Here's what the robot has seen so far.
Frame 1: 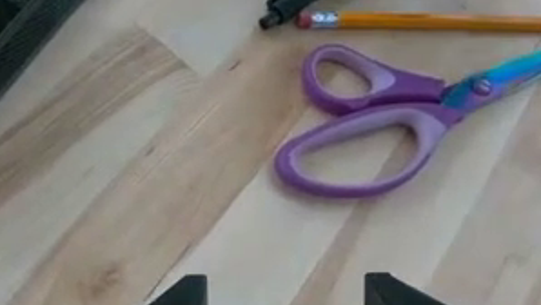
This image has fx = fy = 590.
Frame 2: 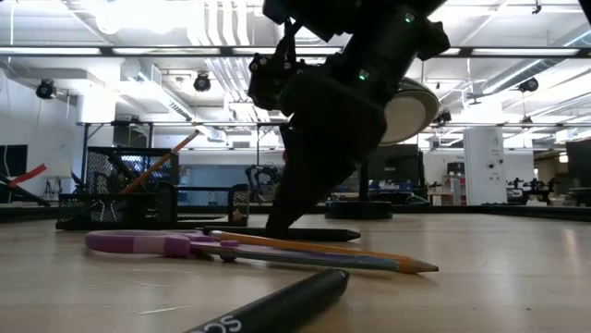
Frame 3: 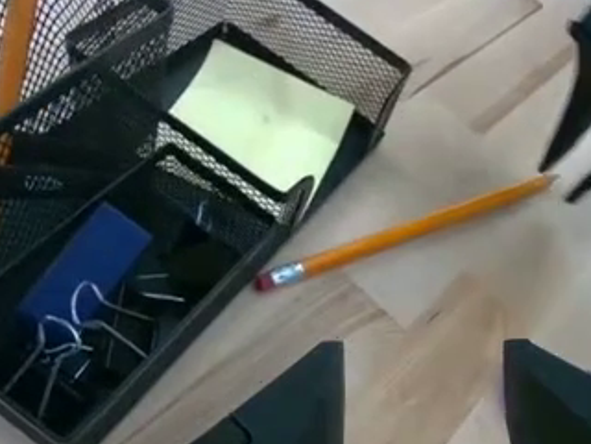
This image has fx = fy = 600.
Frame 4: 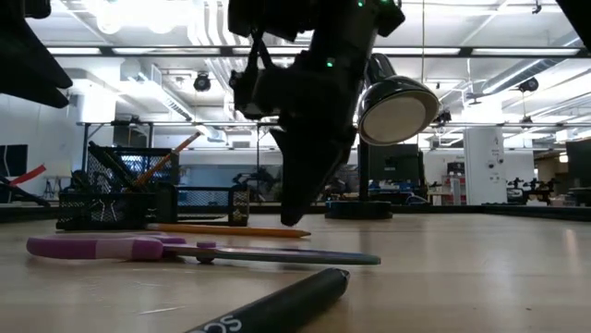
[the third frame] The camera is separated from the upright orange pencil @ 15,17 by 18.8 cm.
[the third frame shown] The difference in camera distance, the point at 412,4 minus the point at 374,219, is 10.1 cm.
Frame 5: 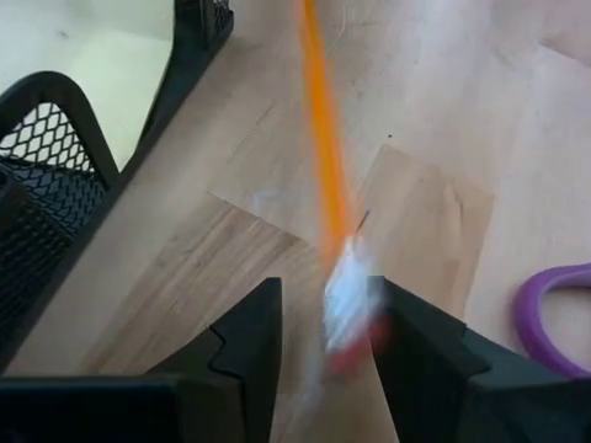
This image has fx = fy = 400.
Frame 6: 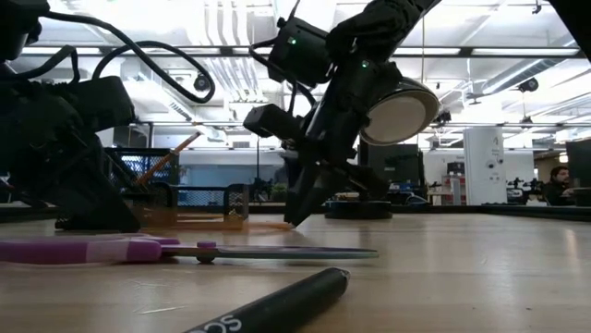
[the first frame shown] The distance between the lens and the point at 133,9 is 26.6 cm.
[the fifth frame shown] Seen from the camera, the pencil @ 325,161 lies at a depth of 13.6 cm.
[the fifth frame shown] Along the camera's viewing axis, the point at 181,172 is 12.6 cm out.
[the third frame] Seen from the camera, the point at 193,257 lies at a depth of 22.0 cm.
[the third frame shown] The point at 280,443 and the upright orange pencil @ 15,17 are 16.7 cm apart.
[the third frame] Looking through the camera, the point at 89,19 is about 20.1 cm away.
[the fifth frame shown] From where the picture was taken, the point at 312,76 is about 15.2 cm away.
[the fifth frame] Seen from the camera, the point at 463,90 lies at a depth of 16.0 cm.
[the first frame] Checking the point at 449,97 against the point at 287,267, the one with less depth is the point at 287,267.
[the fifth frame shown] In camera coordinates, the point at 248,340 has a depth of 6.9 cm.
